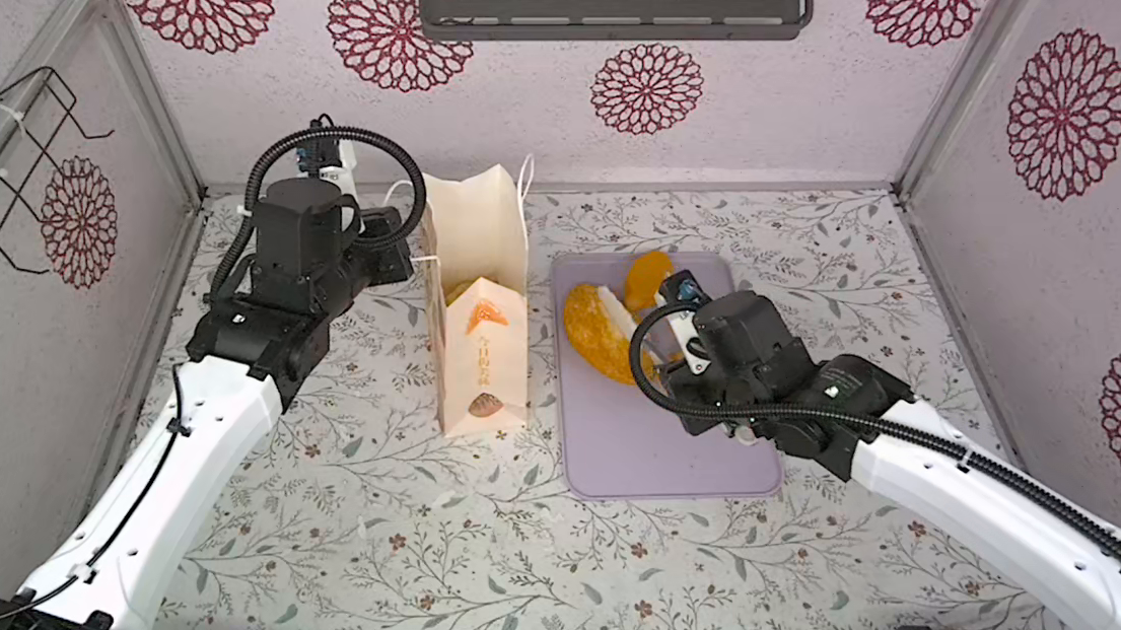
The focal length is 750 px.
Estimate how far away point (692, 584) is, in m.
0.845
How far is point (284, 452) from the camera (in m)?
0.947
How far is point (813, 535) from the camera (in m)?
0.880
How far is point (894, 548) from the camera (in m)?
0.871
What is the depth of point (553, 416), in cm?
97.6
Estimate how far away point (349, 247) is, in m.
0.649
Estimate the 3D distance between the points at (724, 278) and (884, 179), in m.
0.393
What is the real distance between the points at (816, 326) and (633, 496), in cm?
38.3
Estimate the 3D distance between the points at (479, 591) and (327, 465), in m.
0.245
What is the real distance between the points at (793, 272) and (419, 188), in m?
0.731
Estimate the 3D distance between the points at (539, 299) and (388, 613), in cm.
46.3
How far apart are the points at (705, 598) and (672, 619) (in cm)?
4.6
